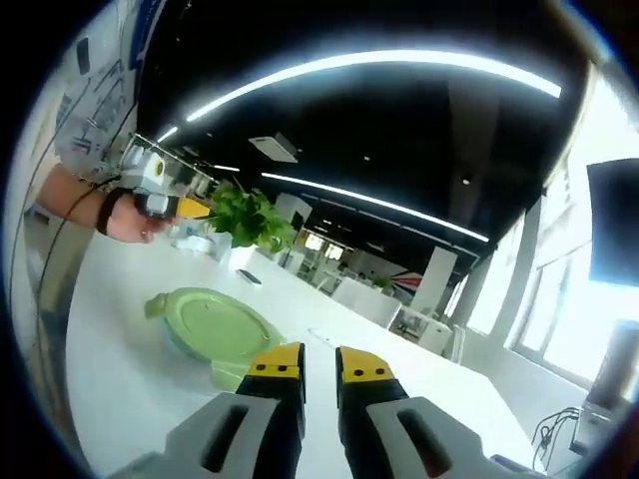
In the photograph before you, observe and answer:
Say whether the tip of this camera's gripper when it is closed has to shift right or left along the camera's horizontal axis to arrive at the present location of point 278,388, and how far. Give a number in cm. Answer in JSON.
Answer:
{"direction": "left", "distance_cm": 3.1}

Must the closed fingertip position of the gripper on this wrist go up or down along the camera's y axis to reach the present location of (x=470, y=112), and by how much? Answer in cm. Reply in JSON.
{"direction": "up", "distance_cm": 137.7}

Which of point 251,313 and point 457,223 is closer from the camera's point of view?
point 251,313

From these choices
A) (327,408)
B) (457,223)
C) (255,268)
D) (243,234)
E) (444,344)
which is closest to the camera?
(327,408)

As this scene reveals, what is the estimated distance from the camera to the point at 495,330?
168.6 centimetres

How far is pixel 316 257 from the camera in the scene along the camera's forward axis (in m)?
5.375

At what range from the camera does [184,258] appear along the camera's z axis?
56.3 cm

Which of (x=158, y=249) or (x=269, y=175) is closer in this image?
(x=158, y=249)

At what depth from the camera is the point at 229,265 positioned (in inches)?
29.65

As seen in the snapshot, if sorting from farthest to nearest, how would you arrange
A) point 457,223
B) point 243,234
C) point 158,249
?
point 457,223 > point 243,234 > point 158,249

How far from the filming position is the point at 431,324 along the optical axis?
2724 mm

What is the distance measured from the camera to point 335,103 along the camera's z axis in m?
2.281

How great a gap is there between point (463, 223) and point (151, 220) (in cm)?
425.5

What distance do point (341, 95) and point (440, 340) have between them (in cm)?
355.5

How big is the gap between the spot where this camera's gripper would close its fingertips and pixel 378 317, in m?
1.189

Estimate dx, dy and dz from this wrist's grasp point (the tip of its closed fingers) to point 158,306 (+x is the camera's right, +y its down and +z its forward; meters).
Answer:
(-0.209, 0.014, 0.051)

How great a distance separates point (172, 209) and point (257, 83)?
2946 mm

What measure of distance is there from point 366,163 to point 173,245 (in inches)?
129.38

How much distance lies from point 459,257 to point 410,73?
190.17 inches

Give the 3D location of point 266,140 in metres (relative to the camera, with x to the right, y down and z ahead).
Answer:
(-1.256, -2.121, 3.703)

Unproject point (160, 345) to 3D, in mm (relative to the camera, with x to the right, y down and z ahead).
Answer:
(-230, 135, 195)

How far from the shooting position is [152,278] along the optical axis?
33.3 cm

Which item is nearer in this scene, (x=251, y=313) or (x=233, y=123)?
(x=251, y=313)

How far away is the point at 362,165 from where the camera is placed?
11.300ft

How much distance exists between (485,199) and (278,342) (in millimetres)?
3345

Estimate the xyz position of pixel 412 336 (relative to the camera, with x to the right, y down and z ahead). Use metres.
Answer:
(1.729, 1.867, 3.864)

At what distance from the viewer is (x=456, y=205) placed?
3.053m
